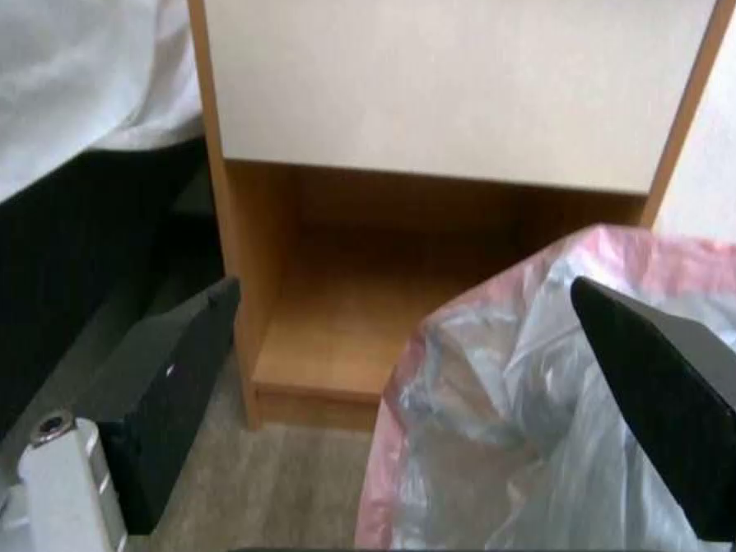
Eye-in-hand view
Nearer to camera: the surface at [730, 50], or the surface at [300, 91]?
the surface at [300, 91]

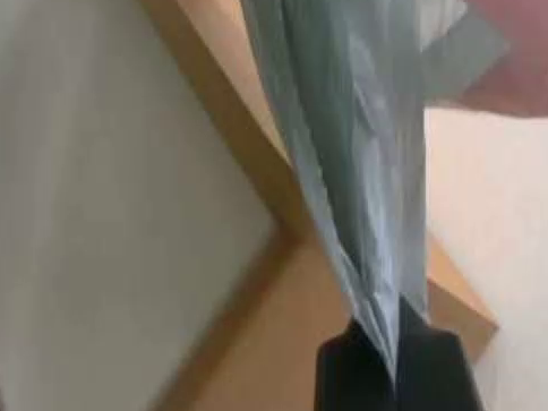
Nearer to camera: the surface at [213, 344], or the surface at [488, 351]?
the surface at [213, 344]

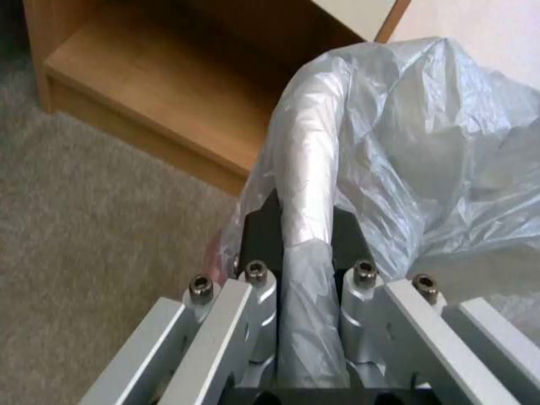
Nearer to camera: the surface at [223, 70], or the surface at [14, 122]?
the surface at [14, 122]

